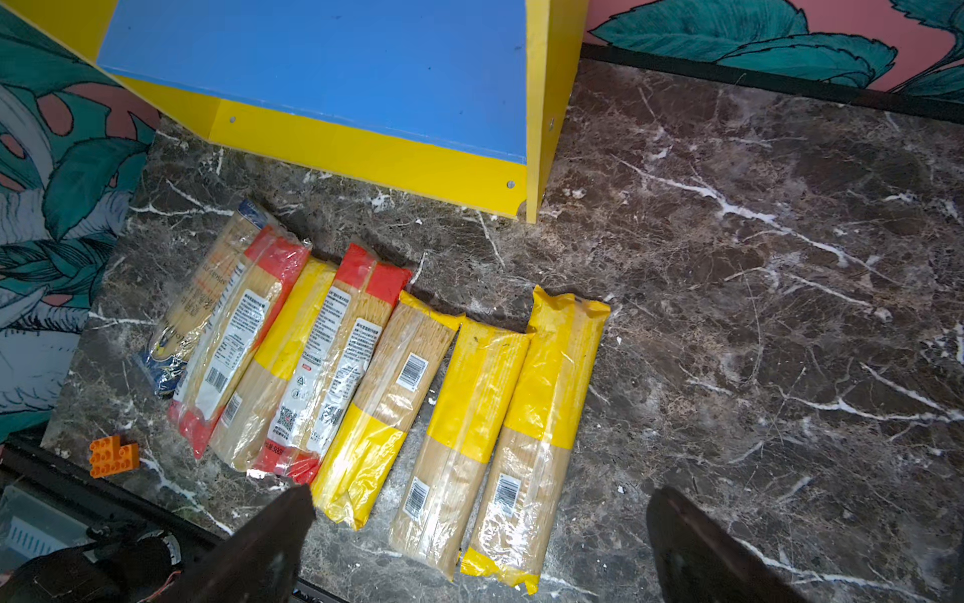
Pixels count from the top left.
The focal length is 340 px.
**Question:** Distance from the jaw tips to the white label at (249,315) along the approach axis in millimetres? Digits only.
**Answer:** 308

**Question:** The gripper needs to line up with the white label at (249,315); what side-to-side move does that take in millimetres? Digits only. Use signs: + is left.
**Answer:** +286

